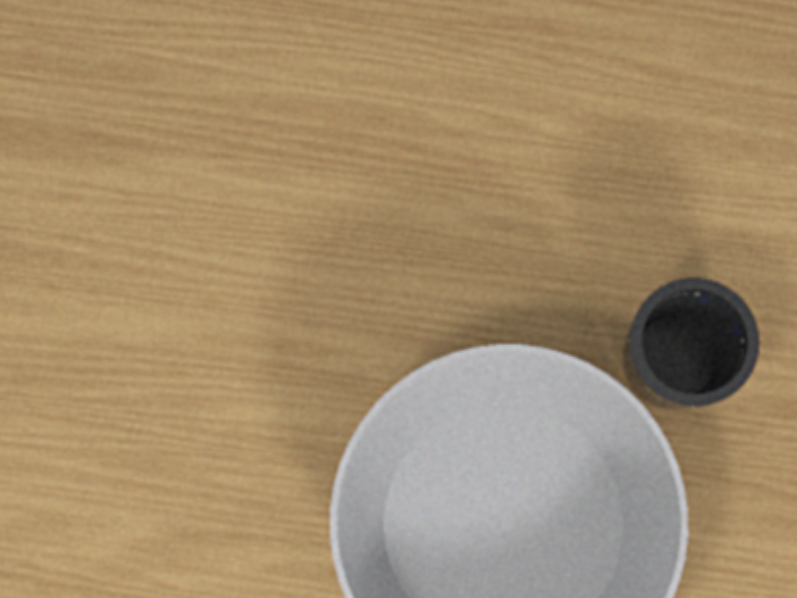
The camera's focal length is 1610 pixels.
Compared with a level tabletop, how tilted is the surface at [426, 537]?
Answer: 0°
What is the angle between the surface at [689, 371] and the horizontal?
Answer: 0°
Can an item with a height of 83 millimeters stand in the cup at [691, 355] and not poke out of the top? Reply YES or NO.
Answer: NO
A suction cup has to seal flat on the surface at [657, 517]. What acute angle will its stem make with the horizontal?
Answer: 17°
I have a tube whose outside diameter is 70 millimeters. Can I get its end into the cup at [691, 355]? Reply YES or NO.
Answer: NO
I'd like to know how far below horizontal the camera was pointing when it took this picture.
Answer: 81°
